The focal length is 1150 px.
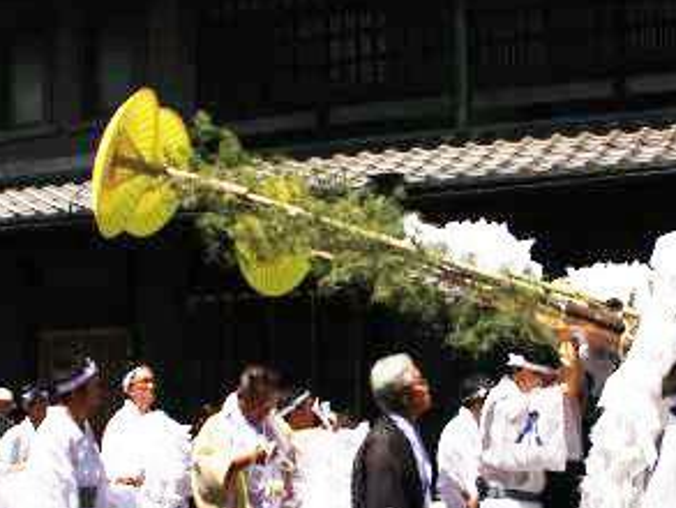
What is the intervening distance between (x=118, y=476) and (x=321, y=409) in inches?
65.1

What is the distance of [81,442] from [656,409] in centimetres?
371

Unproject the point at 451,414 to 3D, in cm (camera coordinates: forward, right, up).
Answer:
(1260, 125, -178)

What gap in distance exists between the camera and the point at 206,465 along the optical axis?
23.8 ft

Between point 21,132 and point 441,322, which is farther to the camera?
point 21,132

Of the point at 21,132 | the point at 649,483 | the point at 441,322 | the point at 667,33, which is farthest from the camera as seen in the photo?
the point at 21,132

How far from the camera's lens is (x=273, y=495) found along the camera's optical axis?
774 centimetres

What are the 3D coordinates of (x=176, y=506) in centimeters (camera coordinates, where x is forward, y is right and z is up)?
(881, -123, -193)

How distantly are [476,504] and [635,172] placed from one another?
4.20 metres

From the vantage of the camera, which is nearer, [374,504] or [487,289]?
[374,504]

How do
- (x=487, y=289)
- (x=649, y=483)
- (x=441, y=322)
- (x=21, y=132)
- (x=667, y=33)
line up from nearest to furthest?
(x=649, y=483) → (x=487, y=289) → (x=441, y=322) → (x=667, y=33) → (x=21, y=132)

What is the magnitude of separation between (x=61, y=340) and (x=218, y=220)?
346 inches

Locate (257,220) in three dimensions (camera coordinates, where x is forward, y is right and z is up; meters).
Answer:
(6.95, -0.48, 0.20)

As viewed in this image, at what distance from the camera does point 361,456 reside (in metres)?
6.20

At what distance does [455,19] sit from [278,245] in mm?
7128

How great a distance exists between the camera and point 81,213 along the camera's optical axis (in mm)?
12928

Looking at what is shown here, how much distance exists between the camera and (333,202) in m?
7.36

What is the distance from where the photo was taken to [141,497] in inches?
337

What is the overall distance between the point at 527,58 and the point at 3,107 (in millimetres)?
7574

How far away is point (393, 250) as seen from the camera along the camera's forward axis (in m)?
7.03

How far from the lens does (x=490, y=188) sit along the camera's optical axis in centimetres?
1119

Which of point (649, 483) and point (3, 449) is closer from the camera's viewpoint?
point (649, 483)

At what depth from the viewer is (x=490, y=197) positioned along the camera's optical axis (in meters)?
12.0
